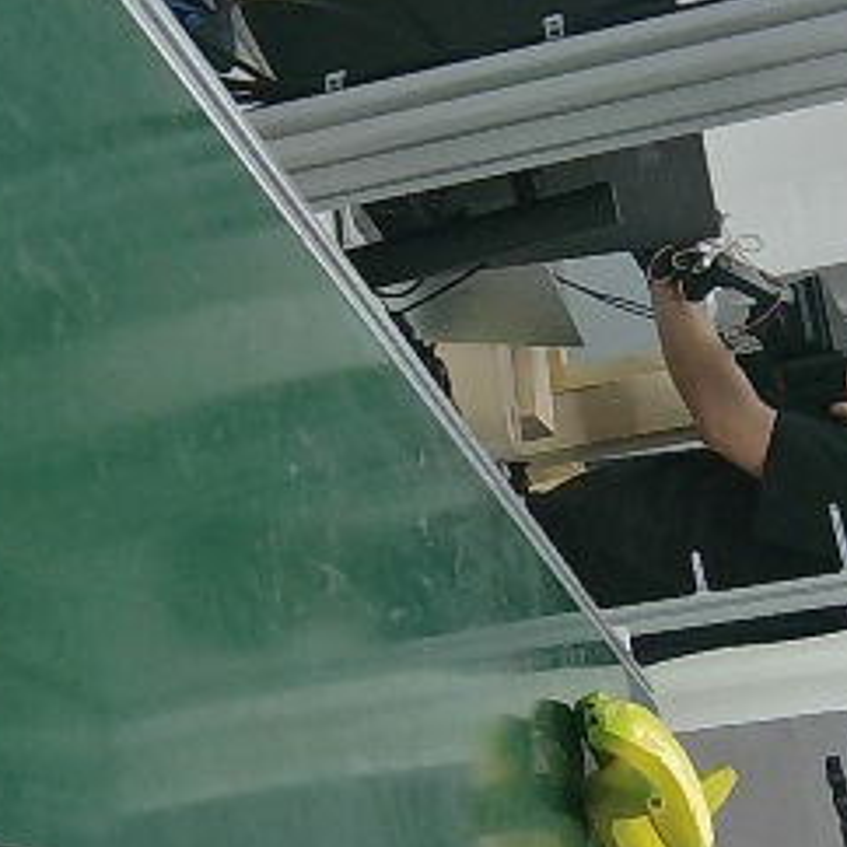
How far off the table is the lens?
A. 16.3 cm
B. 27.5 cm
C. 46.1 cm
A
